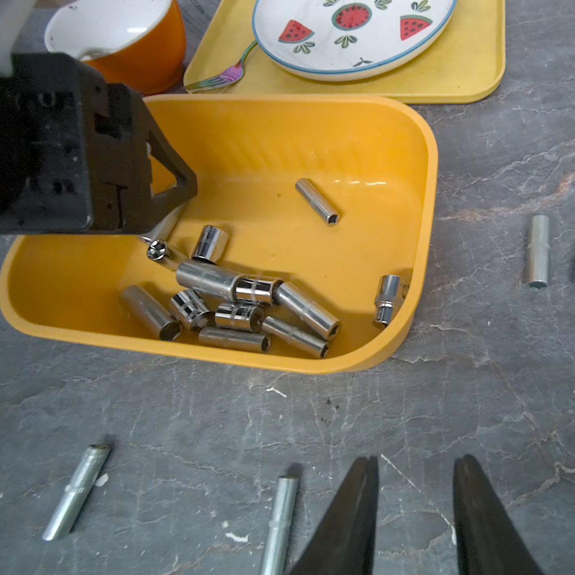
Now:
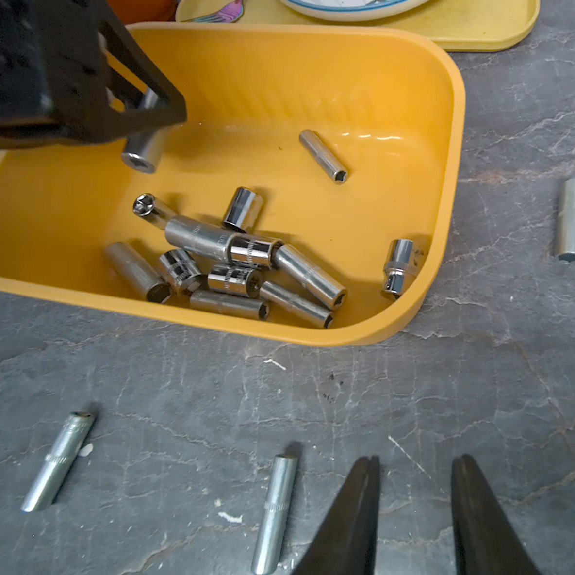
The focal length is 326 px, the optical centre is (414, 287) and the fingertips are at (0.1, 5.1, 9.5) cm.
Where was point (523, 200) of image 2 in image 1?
[496, 234]
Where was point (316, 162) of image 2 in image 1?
[311, 207]
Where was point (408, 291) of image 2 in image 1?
[394, 320]
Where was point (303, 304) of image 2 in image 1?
[301, 336]
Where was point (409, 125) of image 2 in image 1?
[393, 172]
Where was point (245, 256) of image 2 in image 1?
[248, 295]
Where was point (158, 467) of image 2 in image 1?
[169, 493]
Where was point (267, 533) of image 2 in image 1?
[271, 550]
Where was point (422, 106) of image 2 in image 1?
[403, 156]
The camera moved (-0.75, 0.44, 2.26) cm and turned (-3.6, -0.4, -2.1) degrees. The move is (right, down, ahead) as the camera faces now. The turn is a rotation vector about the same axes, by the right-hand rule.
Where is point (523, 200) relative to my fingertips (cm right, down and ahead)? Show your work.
Same point in image 1: (496, 234)
Lens distortion: small
Without the rotation = (496, 234) rotated by (3.6, 0.4, 2.1) degrees = (502, 216)
Disparity in x = 502 - 523 = -21 px
Pixels from centre = 502 - 414 = 88 px
Depth = (focal length * move right - pixels from centre * move ahead) / disparity = (326 * (-0.75) - 88 * 2.26) / (-21) = (-244.5 - 198.88) / (-21) = -443.38 / (-21) = 21.1 cm
Right of the camera ≈ 7.1 cm
Down from the camera ≈ -5.2 cm
From the fingertips = (right, down, depth) - fingertips = (7.1, -5.2, 21.1) - (0.1, 5.1, 9.5) = (7.0, -10.3, 11.6) cm
Between the fingers? no
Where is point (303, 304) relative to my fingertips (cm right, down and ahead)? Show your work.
Same point in image 1: (301, 336)
Lens distortion: small
Without the rotation = (301, 336) rotated by (3.6, 0.4, 2.1) degrees = (303, 311)
Disparity in y = 311 - 304 = 7 px, too small to triangulate
Estimated depth ≈ 18.8 cm
Right of the camera = (x - centre x) * depth / focal length = (303 - 414) * 18.8 / 326 = -6.4 cm
Down from the camera = (y - centre y) * depth / focal length = (304 - 287) * 18.8 / 326 = 1.0 cm
From the fingertips = (right, down, depth) - fingertips = (-6.4, 1.0, 18.8) - (0.1, 5.1, 9.5) = (-6.5, -4.1, 9.3) cm
Between the fingers? no
